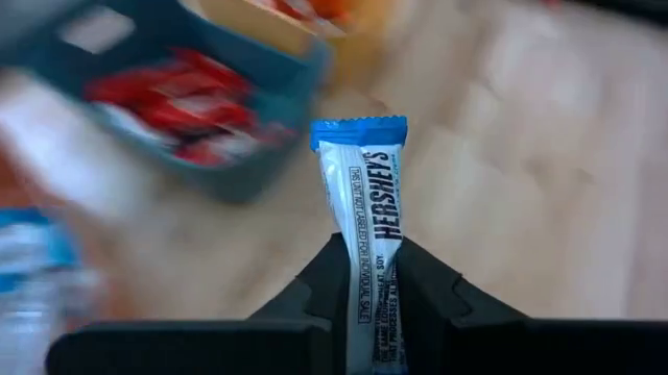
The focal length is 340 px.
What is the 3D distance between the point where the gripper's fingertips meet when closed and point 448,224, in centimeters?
17.2

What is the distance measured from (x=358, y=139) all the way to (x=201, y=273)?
179 millimetres

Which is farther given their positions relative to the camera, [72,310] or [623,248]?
[623,248]

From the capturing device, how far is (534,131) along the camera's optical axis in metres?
0.315

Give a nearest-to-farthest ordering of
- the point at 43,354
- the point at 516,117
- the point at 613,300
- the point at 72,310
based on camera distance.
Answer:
1. the point at 43,354
2. the point at 72,310
3. the point at 613,300
4. the point at 516,117

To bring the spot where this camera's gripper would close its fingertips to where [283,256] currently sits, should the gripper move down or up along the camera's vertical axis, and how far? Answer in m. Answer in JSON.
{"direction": "down", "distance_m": 0.029}

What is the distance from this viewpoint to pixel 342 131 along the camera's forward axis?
114mm

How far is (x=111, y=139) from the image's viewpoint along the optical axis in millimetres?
295

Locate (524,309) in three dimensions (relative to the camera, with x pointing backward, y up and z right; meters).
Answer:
(-0.231, -0.082, 0.129)

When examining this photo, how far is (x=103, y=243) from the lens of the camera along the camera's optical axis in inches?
9.72

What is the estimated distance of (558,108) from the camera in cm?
33.1

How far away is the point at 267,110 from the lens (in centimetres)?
30.9

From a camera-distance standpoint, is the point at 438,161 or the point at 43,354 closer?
the point at 43,354

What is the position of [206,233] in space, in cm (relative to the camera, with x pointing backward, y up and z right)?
(-25.3, -3.2, -9.8)

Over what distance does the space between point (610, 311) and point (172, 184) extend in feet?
1.105

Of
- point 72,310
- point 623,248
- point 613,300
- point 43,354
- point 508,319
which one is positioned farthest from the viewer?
point 623,248

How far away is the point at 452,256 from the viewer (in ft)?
0.818

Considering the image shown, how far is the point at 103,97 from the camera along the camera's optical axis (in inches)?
10.91

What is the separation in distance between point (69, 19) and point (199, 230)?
0.654 ft

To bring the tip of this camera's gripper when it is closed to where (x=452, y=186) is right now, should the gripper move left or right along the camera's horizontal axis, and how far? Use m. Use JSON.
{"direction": "right", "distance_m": 0.086}

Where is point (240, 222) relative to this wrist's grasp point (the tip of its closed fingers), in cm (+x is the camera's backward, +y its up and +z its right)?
(-14.8, -0.5, -8.4)

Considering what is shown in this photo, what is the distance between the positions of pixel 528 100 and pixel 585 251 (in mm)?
159

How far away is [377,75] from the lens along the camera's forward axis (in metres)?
0.347

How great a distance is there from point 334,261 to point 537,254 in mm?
227

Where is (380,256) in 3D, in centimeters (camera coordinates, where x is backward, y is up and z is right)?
(-9.1, -1.8, 1.2)

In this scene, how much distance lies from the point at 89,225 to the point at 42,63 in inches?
5.09

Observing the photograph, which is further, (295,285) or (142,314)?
(142,314)
